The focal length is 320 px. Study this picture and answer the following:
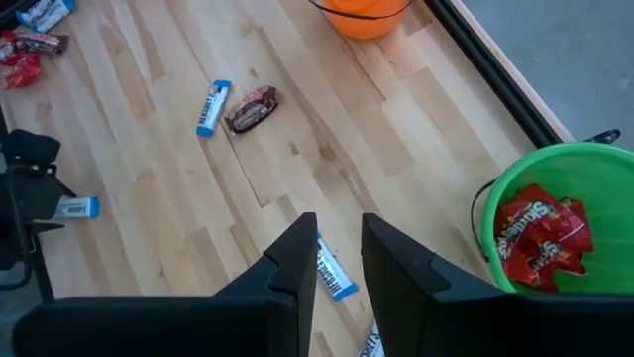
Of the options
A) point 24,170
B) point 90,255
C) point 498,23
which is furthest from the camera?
point 498,23

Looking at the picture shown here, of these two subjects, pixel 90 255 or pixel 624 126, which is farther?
pixel 624 126

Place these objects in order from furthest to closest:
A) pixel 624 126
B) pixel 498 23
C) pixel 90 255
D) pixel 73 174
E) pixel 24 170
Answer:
pixel 498 23 > pixel 624 126 > pixel 73 174 > pixel 90 255 > pixel 24 170

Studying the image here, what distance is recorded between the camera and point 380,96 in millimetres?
463

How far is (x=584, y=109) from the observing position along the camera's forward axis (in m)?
1.17

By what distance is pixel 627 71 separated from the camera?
46.03 inches

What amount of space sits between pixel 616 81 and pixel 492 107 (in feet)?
3.83

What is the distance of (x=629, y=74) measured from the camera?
3.826ft

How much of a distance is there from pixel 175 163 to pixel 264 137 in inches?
5.92

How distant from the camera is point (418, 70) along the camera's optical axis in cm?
45.9

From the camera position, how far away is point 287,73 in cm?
49.7

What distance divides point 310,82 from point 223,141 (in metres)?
0.16

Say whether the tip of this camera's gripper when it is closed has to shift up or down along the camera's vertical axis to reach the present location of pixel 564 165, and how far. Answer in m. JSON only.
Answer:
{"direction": "up", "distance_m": 0.029}

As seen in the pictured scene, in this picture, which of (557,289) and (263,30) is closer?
(557,289)

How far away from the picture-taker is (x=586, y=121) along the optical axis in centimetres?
116.3

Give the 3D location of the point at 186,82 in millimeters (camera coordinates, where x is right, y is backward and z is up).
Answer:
(-212, -529, 154)

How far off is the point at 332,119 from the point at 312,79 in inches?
2.83

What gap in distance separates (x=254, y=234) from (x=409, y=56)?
342 millimetres

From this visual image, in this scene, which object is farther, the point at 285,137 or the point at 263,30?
the point at 263,30

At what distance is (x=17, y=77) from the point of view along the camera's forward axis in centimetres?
57.5

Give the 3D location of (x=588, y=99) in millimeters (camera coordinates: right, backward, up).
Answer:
(1012, -1175, 283)

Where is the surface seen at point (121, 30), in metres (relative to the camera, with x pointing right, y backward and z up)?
(-0.352, -0.578, 0.265)

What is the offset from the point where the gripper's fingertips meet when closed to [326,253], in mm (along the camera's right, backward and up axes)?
(4, -318, -84)

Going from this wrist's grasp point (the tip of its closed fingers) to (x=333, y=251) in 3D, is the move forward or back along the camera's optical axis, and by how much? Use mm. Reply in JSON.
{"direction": "forward", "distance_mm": 325}

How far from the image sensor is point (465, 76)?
44.5 cm

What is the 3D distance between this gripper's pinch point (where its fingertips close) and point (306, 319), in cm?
4.1

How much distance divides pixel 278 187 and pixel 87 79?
1.367 feet
